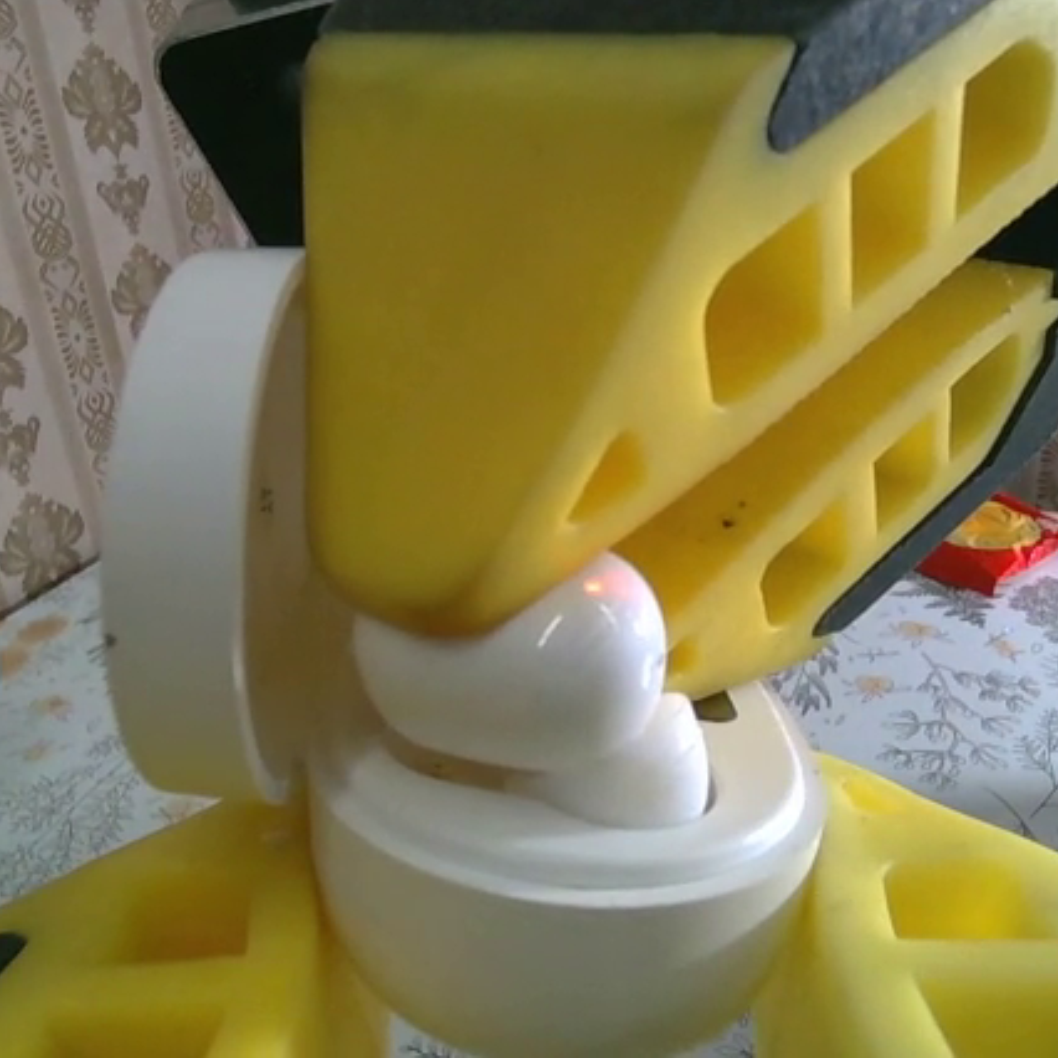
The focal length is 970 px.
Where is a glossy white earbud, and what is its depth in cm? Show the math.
Position in the image: (552, 691)
Edge pixels: (383, 715), (665, 642)
Span in pixels = √((665 - 383)² + (715 - 642)²) = 291 px
Real span ≈ 1.9 cm
Depth = focal length × real span / span in pixels = 970 × 1.9 / 291 = 6.3 cm
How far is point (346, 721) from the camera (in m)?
0.069
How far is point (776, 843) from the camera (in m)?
0.063
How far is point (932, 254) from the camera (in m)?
0.067
